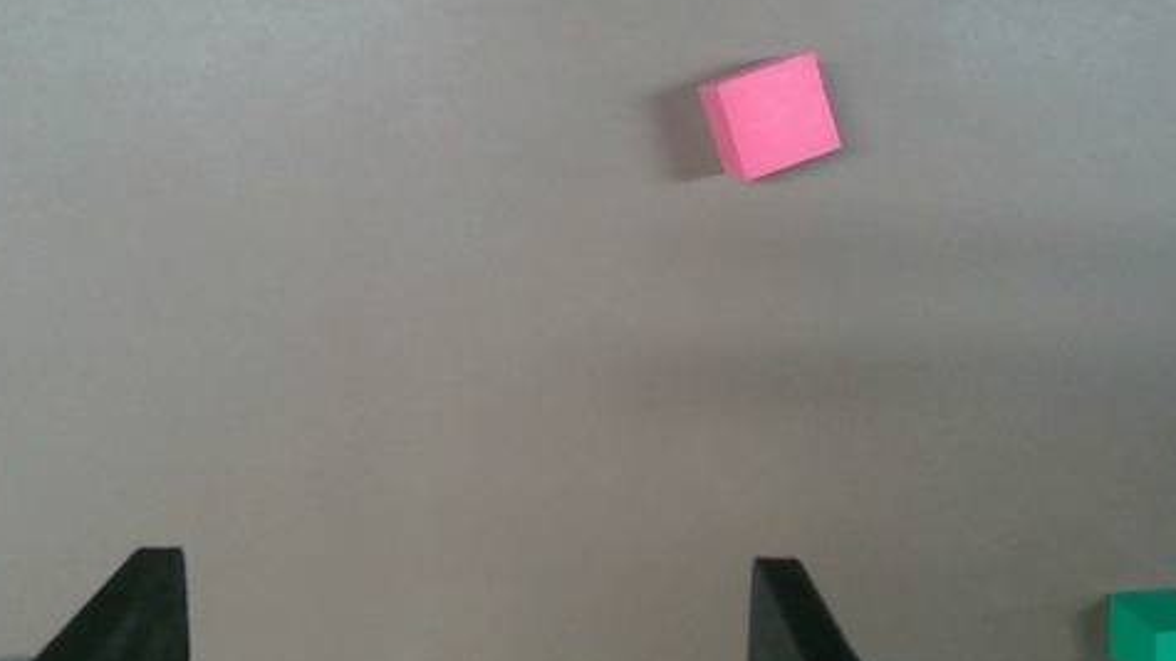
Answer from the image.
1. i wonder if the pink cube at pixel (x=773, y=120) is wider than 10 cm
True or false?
false
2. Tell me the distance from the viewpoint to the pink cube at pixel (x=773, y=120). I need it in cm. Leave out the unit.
56.5
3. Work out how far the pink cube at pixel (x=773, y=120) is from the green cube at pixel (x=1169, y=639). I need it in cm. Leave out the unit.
43.6
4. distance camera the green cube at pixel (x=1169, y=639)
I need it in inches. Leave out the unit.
24.5
